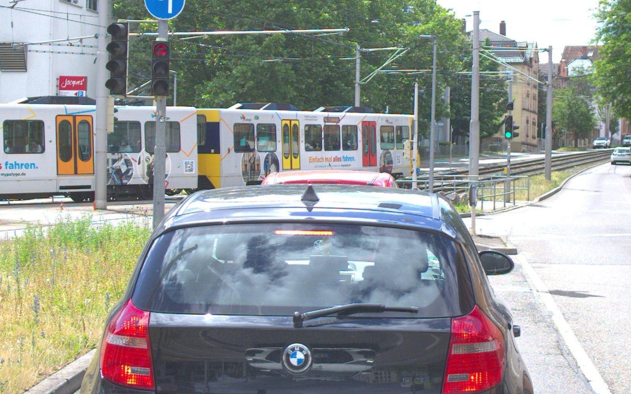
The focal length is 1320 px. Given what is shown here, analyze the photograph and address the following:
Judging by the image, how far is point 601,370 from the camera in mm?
10045

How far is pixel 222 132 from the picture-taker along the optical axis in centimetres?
5029

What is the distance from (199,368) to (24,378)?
12.8ft

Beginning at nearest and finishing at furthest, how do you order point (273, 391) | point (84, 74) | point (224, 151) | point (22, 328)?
point (273, 391) < point (22, 328) < point (224, 151) < point (84, 74)

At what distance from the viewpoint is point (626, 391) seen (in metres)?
9.07

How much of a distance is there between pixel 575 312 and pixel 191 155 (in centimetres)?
3518

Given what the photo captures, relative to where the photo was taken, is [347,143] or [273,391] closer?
[273,391]

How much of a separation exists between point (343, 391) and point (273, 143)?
157 ft

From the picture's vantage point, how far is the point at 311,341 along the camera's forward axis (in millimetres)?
4395

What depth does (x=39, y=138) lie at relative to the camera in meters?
46.9

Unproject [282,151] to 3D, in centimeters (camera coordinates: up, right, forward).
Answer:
(180, -134, 5288)

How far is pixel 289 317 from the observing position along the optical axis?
447cm

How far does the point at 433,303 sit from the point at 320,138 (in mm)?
50919

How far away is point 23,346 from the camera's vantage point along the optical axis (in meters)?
9.79

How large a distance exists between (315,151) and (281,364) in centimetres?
5081

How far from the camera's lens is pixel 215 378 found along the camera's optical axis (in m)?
4.44

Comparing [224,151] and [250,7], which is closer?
[224,151]

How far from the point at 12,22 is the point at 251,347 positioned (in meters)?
67.4

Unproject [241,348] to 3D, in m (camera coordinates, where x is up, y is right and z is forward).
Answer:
(-0.50, -0.25, 4.37)

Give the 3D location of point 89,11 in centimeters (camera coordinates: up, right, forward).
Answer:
(998, -1224, 7118)

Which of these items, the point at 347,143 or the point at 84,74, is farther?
the point at 84,74

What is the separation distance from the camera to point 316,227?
4.86 m

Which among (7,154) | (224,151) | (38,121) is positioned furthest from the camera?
(224,151)
